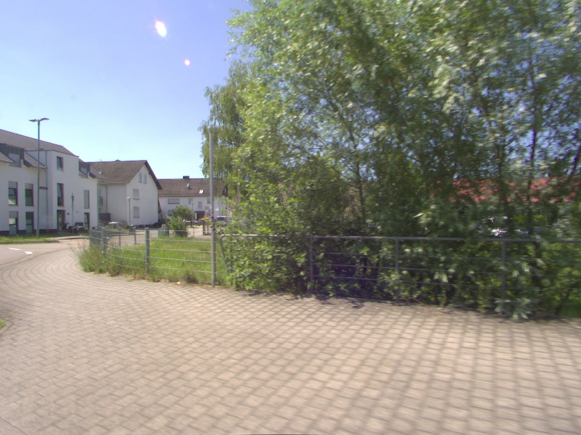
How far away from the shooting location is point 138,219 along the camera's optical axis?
57.4 meters

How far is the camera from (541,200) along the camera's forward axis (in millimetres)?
6298

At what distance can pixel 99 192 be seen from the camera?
5470 cm

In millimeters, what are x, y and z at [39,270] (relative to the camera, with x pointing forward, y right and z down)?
(9624, -6943, 1416)

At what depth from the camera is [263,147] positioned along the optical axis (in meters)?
6.63

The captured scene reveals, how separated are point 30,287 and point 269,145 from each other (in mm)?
5791

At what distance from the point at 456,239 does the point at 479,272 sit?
0.57m

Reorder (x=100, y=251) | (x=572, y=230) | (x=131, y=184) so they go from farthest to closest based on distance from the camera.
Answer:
(x=131, y=184)
(x=100, y=251)
(x=572, y=230)

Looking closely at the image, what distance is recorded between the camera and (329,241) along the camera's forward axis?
6.44 meters

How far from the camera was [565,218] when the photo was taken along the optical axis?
5354 millimetres

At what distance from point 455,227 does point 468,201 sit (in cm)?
69

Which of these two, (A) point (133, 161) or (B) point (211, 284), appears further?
(A) point (133, 161)

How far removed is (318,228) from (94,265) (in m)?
6.74

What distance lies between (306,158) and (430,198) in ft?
8.50

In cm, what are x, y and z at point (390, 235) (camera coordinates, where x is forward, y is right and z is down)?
(670, 187, 33)

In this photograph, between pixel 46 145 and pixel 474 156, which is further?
pixel 46 145

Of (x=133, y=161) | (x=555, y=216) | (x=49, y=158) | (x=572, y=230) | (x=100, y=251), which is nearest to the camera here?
(x=572, y=230)

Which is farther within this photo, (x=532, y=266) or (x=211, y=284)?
(x=211, y=284)

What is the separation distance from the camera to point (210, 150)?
86.0 ft

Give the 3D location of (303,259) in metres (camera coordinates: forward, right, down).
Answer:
(5.92, 0.22, 0.67)

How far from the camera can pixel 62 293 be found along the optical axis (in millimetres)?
6590

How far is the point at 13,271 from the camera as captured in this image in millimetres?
9604

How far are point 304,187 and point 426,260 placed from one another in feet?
9.94
